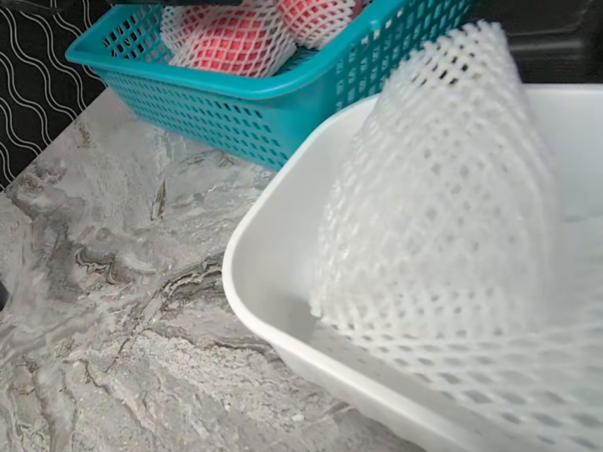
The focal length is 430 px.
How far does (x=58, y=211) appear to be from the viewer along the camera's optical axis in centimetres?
41.5

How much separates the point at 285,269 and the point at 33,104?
0.535m

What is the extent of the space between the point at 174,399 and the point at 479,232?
0.178m

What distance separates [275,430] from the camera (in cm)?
22.2

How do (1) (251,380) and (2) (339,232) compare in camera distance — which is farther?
(1) (251,380)

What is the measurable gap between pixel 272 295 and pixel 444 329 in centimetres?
8.8

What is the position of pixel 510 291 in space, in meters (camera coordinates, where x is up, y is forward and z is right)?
(-0.022, 0.171, 0.067)

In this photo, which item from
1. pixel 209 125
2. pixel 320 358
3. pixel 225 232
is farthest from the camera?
pixel 209 125

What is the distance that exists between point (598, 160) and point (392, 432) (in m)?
0.140

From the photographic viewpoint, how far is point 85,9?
611mm

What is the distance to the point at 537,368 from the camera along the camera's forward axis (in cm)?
16.3

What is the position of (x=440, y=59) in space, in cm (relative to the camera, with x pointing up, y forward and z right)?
(6.7, 22.0, 5.6)

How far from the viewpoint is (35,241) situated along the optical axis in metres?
0.390

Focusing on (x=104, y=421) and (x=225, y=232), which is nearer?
(x=104, y=421)

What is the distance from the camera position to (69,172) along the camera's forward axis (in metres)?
0.462

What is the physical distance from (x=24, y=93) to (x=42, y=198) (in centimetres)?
21.1

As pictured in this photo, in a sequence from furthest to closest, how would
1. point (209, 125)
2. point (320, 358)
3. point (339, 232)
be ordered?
point (209, 125), point (339, 232), point (320, 358)

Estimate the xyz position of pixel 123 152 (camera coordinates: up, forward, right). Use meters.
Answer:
(0.080, 0.455, -0.200)

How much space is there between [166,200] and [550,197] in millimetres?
285

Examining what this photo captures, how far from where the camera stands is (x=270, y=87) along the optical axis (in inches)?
9.73

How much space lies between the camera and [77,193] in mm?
426

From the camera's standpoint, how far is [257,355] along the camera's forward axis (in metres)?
0.253

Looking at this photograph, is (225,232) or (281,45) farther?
(281,45)
